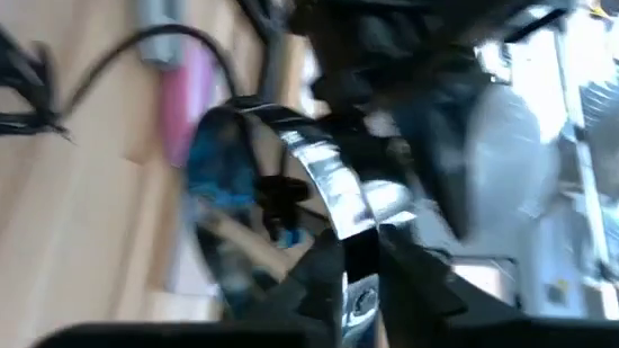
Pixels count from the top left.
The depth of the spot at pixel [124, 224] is 14.0 in.
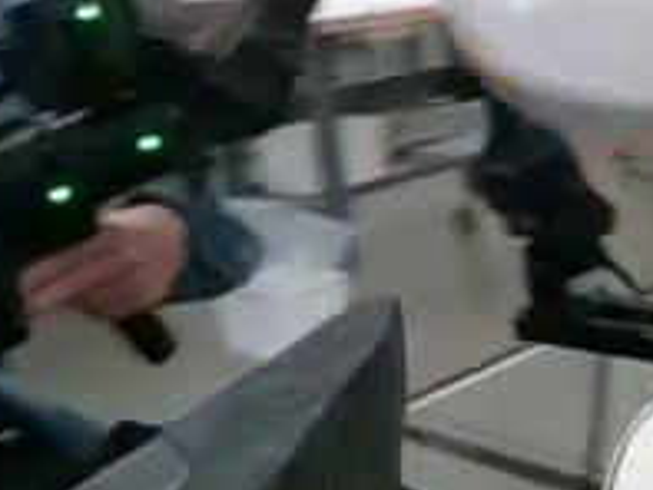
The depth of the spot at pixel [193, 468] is 2.9 in.
